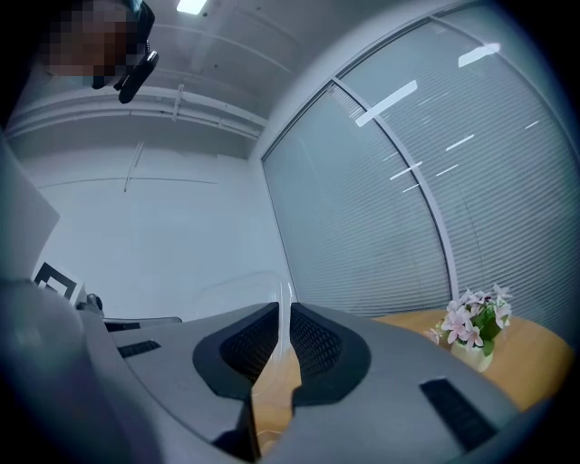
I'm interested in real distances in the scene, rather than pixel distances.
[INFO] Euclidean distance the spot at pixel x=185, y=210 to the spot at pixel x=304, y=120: 1220 millimetres.
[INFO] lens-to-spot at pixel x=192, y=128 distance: 1236 millimetres.
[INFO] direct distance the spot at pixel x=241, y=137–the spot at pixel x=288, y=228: 1612 millimetres.
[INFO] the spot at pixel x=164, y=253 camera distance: 755 millimetres.
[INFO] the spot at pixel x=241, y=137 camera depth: 1684 millimetres.
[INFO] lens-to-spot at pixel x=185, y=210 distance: 945 millimetres.
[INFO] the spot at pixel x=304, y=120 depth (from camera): 950 millimetres.
